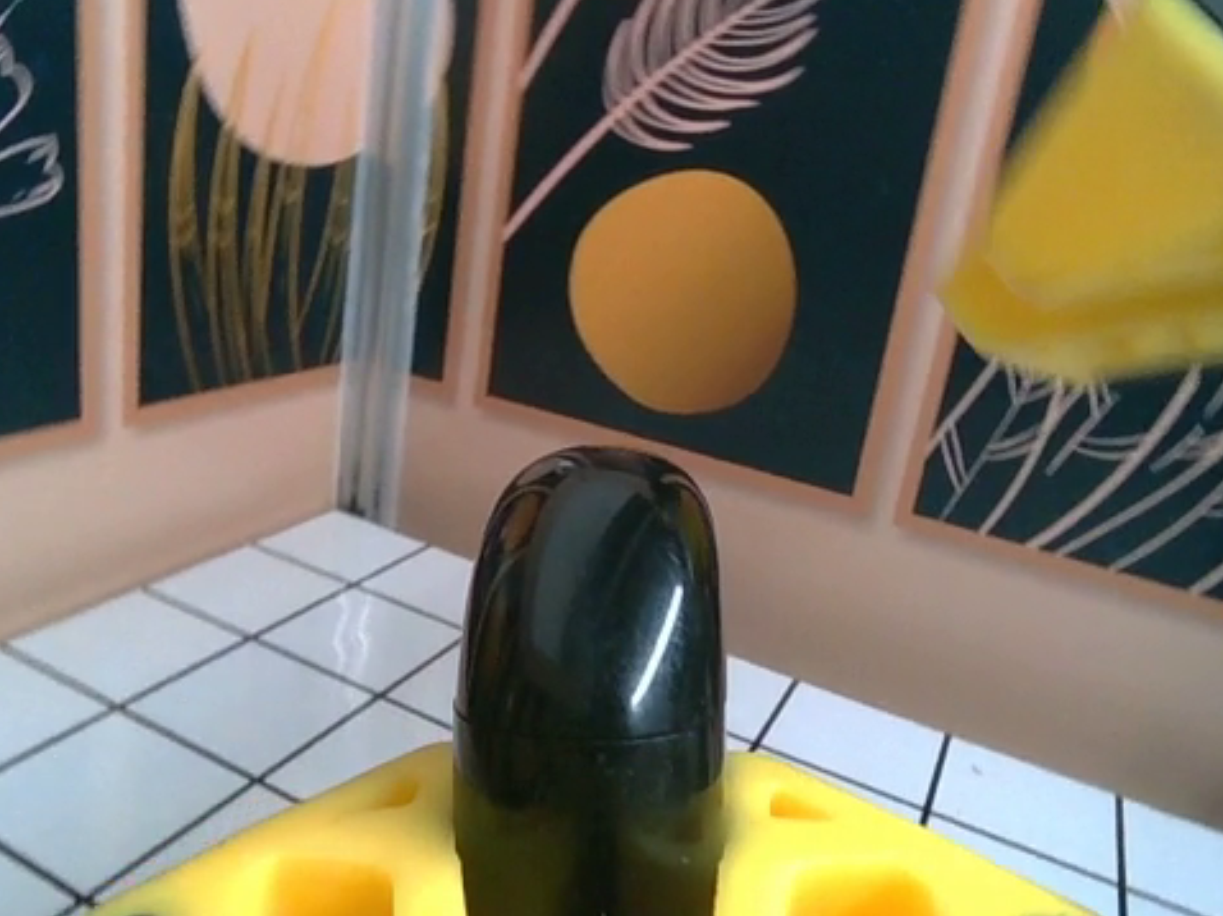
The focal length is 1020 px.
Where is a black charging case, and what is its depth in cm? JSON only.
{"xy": [587, 720], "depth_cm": 6.8}
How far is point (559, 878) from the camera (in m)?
0.07
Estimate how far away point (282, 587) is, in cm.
69.9
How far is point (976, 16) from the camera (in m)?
0.62
